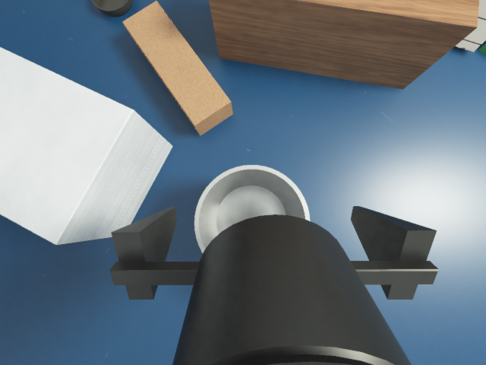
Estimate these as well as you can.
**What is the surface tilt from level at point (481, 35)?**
72 deg

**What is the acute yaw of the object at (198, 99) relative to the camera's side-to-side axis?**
55 deg

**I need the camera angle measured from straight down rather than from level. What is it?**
9 deg

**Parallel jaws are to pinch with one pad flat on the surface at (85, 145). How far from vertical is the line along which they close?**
0 deg

